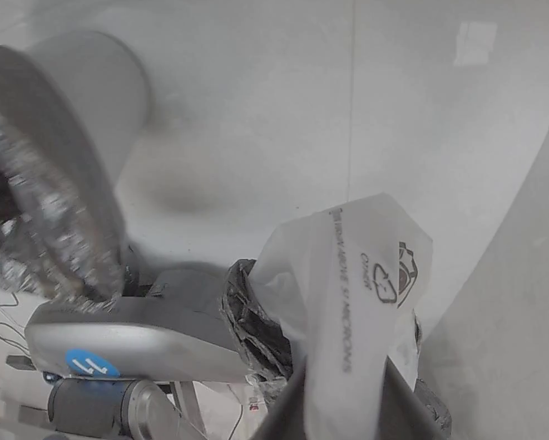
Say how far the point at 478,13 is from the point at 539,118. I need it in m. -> 0.310 m
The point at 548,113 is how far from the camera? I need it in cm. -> 41.1 cm
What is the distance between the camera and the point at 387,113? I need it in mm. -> 425 mm
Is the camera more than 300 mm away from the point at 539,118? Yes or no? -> yes
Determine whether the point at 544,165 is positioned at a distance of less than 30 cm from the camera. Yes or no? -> no
